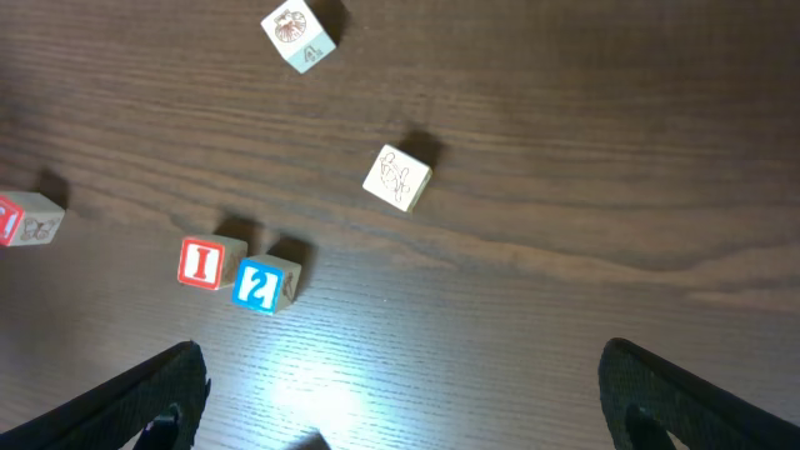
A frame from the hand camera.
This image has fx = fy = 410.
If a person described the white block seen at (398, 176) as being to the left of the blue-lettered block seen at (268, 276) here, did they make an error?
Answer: yes
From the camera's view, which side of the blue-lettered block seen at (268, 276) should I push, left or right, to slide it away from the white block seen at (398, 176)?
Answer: right
